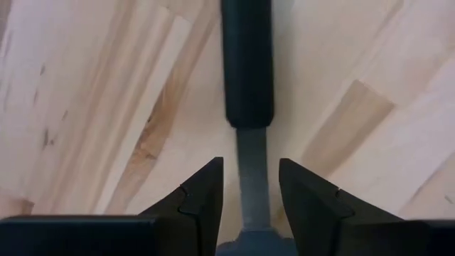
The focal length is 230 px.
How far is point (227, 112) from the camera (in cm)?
12.5
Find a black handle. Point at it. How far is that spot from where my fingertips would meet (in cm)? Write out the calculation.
Where the fingertips would meet: at (250, 170), depth ≈ 11.0 cm
Black handle: at (247, 13), depth ≈ 10.9 cm
Ahead = object depth − fingertip depth = 10.9 − 11.0 = -0.1 cm
Right of the fingertips ≈ -0.2 cm
Down from the fingertips ≈ -7.4 cm
Straight-line distance = √(ahead² + right² + down²) = √((-0.1)² + (-0.2)² + (-7.4)²) = 7.4 cm
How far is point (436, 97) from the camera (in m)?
0.138
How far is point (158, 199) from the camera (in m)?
0.163
